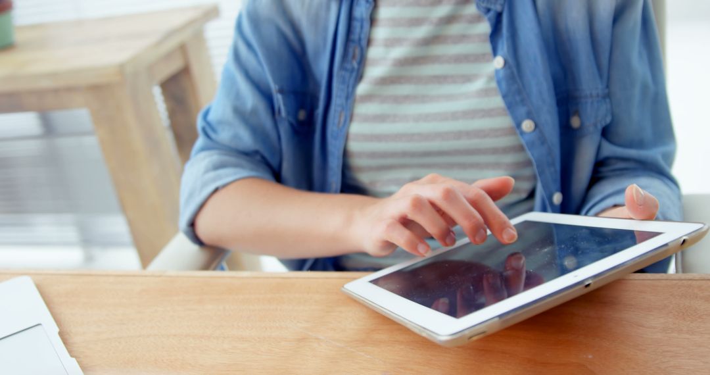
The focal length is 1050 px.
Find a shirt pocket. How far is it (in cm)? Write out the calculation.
Position in the image: (584, 112)
Edges: (560, 121), (611, 104)
Size in the image = sqrt((611 - 560)**2 + (121 - 104)**2) = 54 px
True size ~ 5.6 cm
Depth = focal length * true size / size in the image = 1050 * 5.6 / 54 = 108.9 cm
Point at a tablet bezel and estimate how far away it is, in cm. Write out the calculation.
Position in the image: (530, 295)
Edges: (348, 292), (701, 224)
Size in the image = sqrt((701 - 348)**2 + (292 - 224)**2) = 359 px
True size ~ 28.0 cm
Depth = focal length * true size / size in the image = 1050 * 28.0 / 359 = 81.9 cm
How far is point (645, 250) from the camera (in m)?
0.821
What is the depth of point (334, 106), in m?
1.145
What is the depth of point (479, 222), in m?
0.876
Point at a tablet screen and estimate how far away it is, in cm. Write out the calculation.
Position in the image: (505, 266)
Edges: (373, 283), (658, 233)
Size in the image = sqrt((658 - 373)**2 + (283 - 233)**2) = 289 px
True size ~ 23.6 cm
Depth = focal length * true size / size in the image = 1050 * 23.6 / 289 = 85.7 cm
